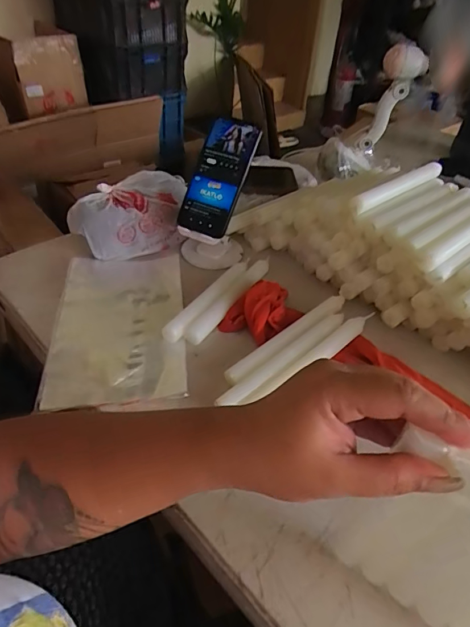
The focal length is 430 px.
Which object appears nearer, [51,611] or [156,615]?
[51,611]

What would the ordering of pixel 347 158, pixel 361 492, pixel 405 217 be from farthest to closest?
pixel 347 158
pixel 405 217
pixel 361 492

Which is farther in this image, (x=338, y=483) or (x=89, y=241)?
(x=89, y=241)

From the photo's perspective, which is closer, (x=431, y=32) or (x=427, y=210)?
(x=427, y=210)

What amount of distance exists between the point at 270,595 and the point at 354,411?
0.213 metres

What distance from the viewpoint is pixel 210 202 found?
0.600 m

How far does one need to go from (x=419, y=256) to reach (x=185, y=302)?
0.947ft

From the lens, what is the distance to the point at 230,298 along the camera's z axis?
570 mm

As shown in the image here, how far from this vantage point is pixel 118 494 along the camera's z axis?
25.8cm

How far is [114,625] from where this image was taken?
497 mm

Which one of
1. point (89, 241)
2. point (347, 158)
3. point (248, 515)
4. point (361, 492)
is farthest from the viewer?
point (347, 158)

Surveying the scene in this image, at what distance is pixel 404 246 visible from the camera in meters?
0.496

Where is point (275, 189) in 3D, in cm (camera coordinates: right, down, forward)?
(7.6, -23.1, 79.8)

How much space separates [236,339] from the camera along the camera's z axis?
1.769 ft

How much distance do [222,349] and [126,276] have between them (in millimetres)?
184

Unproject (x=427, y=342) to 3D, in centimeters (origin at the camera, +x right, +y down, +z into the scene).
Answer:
(25.1, 3.8, 56.0)

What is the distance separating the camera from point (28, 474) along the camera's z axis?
0.879 feet

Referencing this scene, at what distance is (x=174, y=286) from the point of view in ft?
1.908

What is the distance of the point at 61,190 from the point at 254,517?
1.513 metres

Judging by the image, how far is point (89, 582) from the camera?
19.34 inches

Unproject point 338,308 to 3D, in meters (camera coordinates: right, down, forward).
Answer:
(0.137, -0.007, 0.567)

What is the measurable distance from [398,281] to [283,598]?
374 mm

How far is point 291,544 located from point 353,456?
0.621 ft
